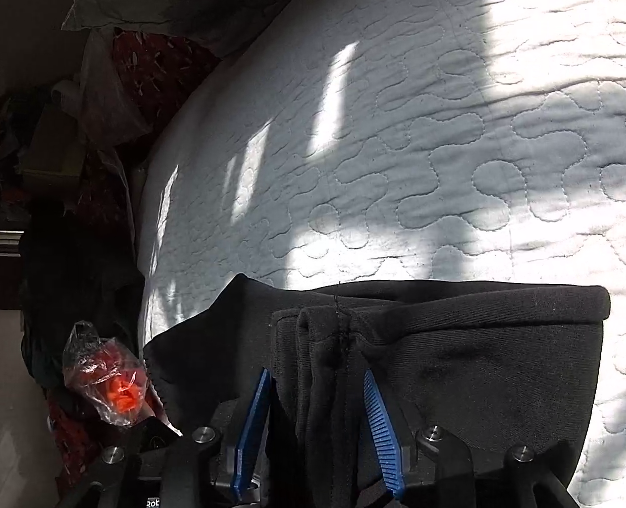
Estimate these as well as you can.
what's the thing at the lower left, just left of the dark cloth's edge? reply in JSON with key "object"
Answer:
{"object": "clear plastic bag with something red-orange inside"}
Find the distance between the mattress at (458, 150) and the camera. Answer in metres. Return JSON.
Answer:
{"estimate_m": 0.122}
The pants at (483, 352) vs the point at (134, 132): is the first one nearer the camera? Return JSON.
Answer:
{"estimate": true}
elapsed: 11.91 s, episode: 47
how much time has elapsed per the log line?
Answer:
11.91 s
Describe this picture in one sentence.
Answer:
A gripper with its jaws open is positioned over a piece of black fabric lying on a sunlit white quilted surface, with clutter in the shadows on the left.
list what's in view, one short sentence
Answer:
A black folded garment, a white quilted bed surface, a clear plastic bag with something red-orange in it, some dark and red patterned fabric, and a gripper with blue pads.
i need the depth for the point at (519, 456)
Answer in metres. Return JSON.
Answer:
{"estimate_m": 0.054}
